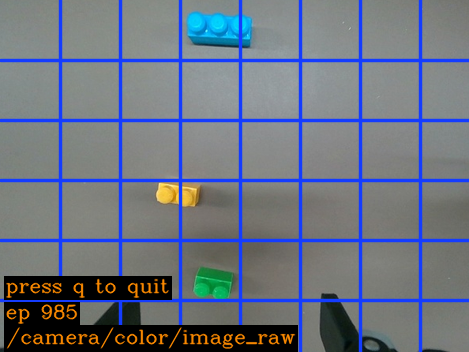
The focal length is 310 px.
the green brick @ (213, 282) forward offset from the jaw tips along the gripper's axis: 35.0 centimeters
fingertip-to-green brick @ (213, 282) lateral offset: left 5.5 centimeters
